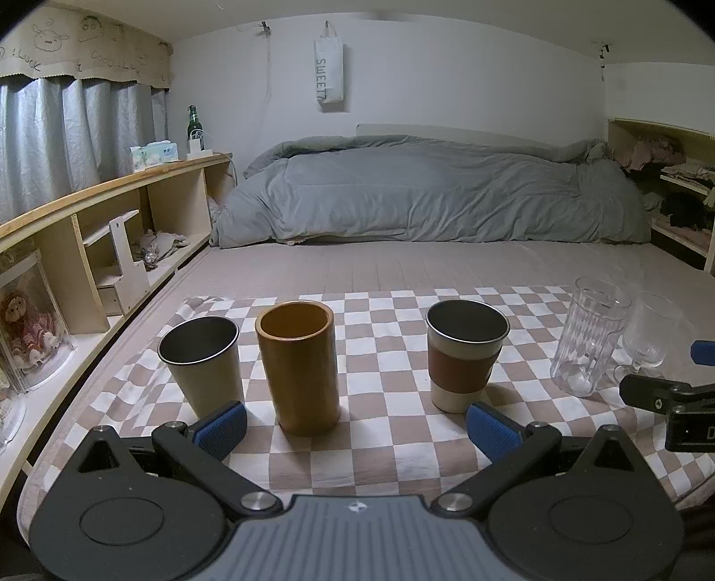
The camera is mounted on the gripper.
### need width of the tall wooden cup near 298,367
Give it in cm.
Roughly 6.5 centimeters

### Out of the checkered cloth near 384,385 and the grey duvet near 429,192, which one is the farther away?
The grey duvet

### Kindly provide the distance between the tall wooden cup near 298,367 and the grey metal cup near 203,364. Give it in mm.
Roughly 84 millimeters

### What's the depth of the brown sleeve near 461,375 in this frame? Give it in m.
Roughly 0.303 meters

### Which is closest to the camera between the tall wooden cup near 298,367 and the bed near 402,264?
The tall wooden cup

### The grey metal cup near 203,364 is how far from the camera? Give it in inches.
Roughly 10.5 inches

